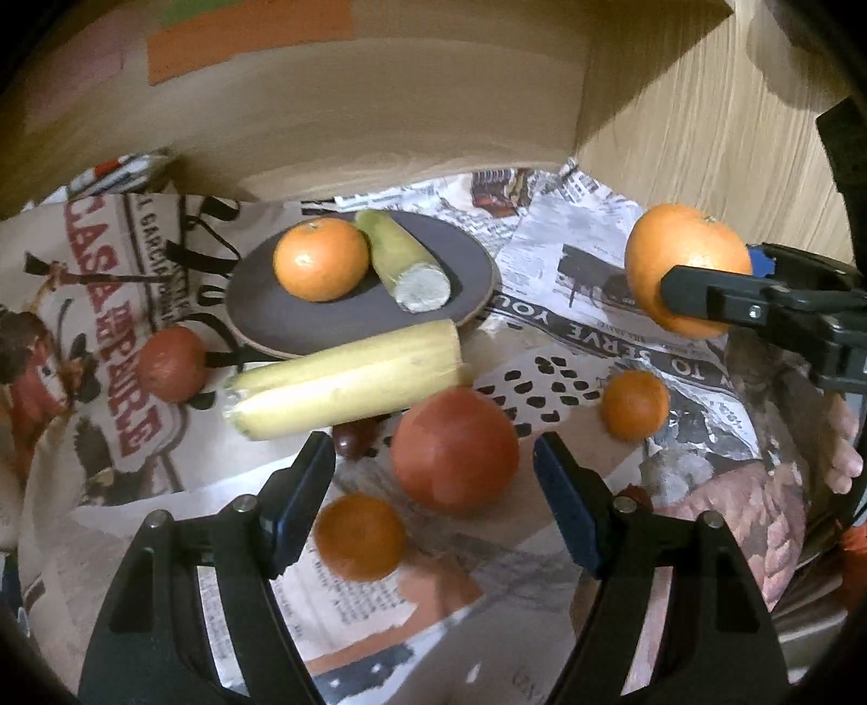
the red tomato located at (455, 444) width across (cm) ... 4.4
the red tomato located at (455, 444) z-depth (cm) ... 10.5
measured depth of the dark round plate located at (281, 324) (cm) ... 19.4
